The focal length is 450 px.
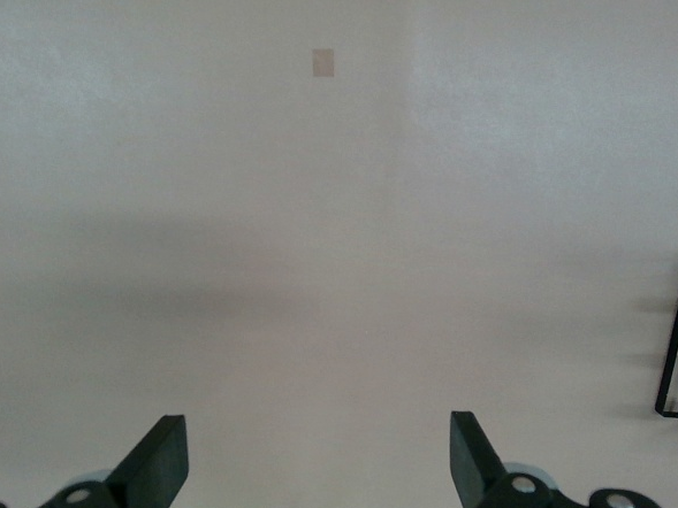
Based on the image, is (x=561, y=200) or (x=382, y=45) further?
(x=561, y=200)

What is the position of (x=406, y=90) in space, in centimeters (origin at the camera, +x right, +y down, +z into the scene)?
(7.8, -18.9, 51.0)

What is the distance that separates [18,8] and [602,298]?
76.4cm

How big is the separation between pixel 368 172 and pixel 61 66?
0.367 meters

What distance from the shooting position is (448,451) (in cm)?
60.6

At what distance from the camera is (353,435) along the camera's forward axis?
0.601 metres

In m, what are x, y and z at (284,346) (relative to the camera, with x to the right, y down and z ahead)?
(-0.069, 0.119, 0.574)

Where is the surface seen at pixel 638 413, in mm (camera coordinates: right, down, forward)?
(410, 218, 597)

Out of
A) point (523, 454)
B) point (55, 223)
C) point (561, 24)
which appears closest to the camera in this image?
point (561, 24)

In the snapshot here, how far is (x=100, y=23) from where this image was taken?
495 millimetres

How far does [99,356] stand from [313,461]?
0.314m

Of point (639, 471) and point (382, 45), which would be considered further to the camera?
point (639, 471)

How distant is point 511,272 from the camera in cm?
55.5

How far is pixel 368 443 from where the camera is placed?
1.979ft

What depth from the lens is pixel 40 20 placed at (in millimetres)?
494

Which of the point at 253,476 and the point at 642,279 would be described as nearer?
the point at 642,279

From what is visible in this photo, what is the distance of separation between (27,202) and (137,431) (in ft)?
1.056

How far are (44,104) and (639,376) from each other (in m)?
0.817

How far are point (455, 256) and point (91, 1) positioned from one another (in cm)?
50.5

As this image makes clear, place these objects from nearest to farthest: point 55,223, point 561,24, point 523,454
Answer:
point 561,24
point 55,223
point 523,454

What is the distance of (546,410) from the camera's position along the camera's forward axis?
23.43 inches

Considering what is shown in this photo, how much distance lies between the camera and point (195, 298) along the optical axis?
56.0cm

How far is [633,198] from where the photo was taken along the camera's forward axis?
53.7 cm
